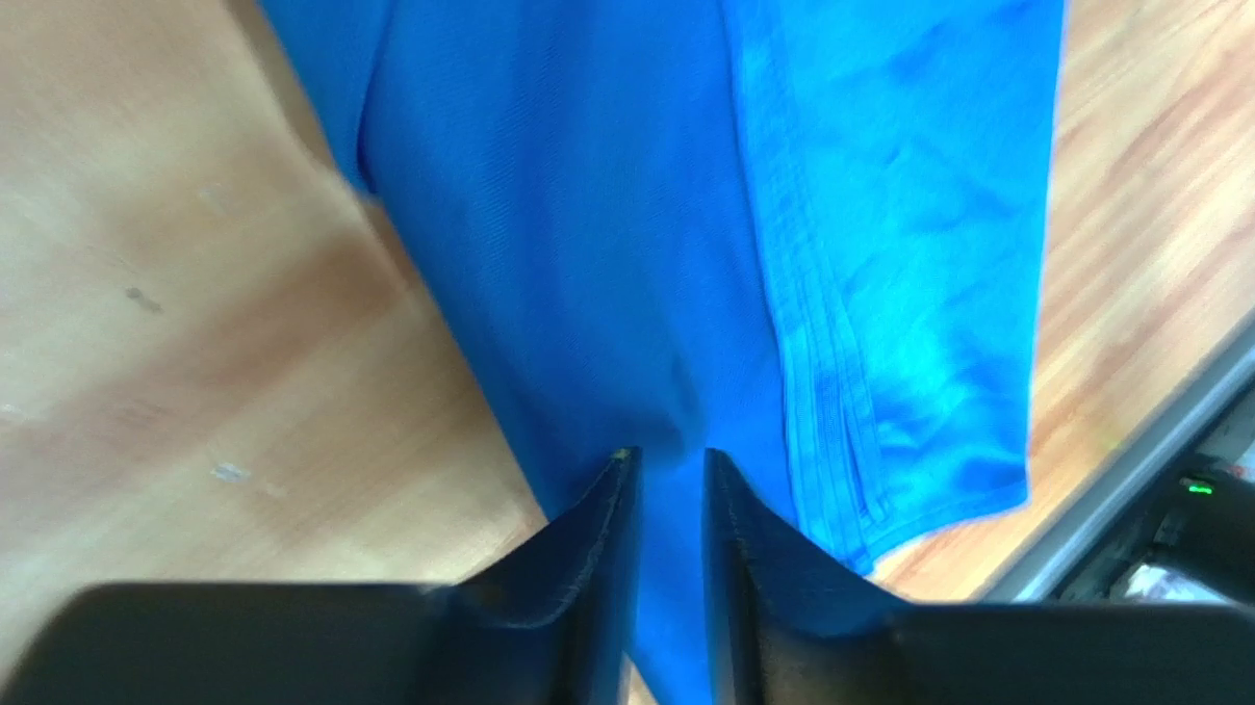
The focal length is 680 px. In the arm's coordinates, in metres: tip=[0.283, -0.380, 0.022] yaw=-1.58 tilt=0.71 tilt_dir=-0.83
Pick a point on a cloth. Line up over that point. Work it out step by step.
Cloth: at (710, 188)
Where the gripper would land: (662, 458)
Error right in the image: about 0.012 m
Error up in the image: about 0.057 m
Image right, in the arm's axes = (cos(yaw), sin(yaw)) = (cos(-1.58), sin(-1.58)) = (-0.009, -1.000)
Image up, in the arm's axes = (-sin(yaw), cos(yaw)) = (1.000, -0.009)
Move = error right * image right + error up * image up = 0.012 * (-0.009, -1.000) + 0.057 * (1.000, -0.009) = (0.057, -0.013) m
New position = tip + move = (0.283, -0.380) + (0.057, -0.013) = (0.340, -0.393) m
Length of the move = sqrt(0.057^2 + (-0.013)^2) = 0.058 m
Lined up already (within 0.02 m)? 0.058 >= 0.02, so no
